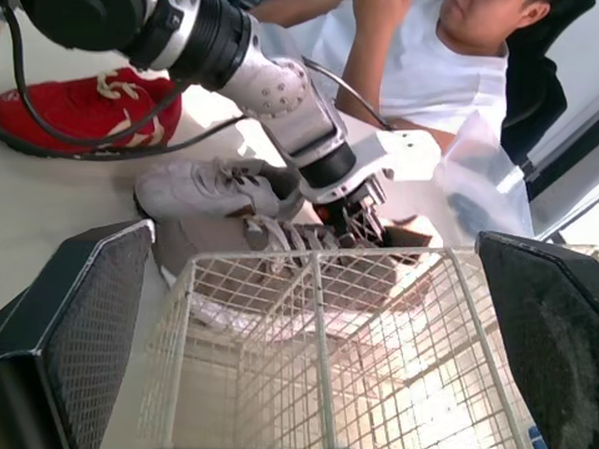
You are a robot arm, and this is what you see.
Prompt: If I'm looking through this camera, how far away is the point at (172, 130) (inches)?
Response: The camera is 18.3in from the point at (172, 130).

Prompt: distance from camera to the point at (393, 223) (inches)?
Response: It's about 17.7in away.

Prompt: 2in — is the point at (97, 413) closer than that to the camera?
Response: no

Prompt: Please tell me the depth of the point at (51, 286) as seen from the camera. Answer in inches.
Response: Looks like 2.6in.

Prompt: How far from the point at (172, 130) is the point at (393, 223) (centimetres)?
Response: It's about 22.9cm.

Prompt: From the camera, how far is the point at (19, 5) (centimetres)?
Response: Around 25.4cm.

